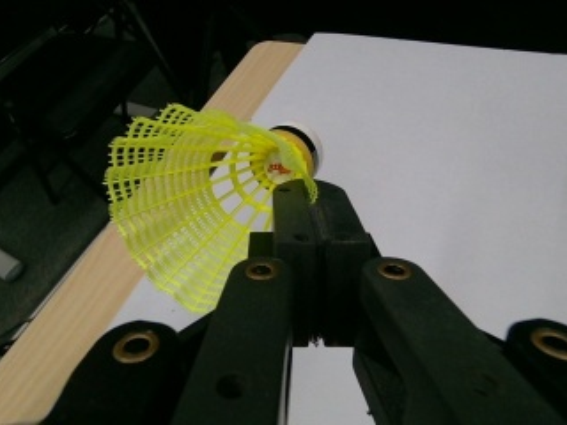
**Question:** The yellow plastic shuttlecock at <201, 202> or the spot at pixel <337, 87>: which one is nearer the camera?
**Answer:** the yellow plastic shuttlecock at <201, 202>

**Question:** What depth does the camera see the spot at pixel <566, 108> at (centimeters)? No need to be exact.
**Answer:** 39 centimeters

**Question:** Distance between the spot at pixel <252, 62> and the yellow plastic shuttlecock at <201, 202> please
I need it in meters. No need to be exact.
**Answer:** 0.46 meters

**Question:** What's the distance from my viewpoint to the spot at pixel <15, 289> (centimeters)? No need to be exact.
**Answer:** 119 centimeters

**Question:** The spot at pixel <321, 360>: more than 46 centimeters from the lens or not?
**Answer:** no

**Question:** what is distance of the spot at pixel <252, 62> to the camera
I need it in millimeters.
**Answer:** 571 millimeters

